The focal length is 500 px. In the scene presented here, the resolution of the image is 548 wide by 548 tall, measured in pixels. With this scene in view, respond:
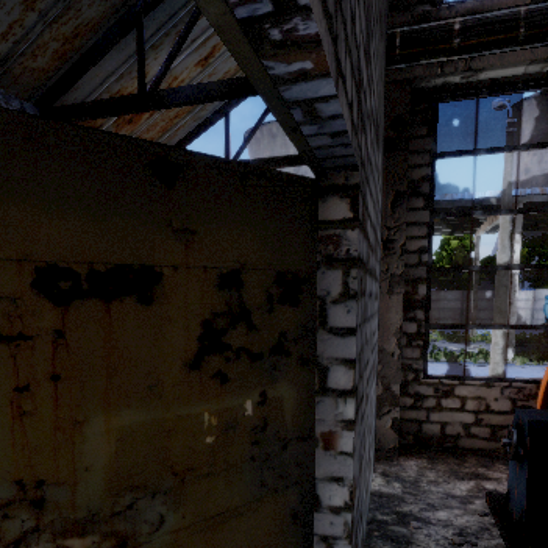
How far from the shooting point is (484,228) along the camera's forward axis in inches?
1398

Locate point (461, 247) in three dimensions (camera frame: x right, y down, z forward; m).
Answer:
(19.18, -2.16, 55.53)

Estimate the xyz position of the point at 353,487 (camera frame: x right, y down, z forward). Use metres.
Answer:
(0.65, 1.75, 3.91)

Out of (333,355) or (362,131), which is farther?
(362,131)

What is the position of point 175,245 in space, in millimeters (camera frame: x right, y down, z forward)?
(-587, -147, 2973)

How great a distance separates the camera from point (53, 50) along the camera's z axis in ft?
9.07

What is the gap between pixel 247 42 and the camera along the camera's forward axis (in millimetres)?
1880

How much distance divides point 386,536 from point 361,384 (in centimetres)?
270

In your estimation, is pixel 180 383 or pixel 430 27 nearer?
pixel 180 383

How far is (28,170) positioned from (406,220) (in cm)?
841

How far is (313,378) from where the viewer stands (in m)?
3.87

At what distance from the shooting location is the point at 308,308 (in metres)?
3.85

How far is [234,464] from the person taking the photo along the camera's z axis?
323cm

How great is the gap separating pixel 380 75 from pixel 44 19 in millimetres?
5244

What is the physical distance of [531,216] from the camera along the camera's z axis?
34343 mm

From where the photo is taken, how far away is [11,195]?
230 cm

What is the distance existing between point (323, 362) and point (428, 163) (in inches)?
275

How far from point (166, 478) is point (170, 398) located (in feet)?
1.61

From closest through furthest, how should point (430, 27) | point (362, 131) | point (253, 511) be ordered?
point (253, 511), point (362, 131), point (430, 27)

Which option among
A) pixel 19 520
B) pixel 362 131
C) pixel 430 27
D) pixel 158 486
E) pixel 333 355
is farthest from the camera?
pixel 430 27

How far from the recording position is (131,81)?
336 centimetres

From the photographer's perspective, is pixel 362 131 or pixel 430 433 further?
pixel 430 433

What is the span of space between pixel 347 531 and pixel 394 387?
5510mm
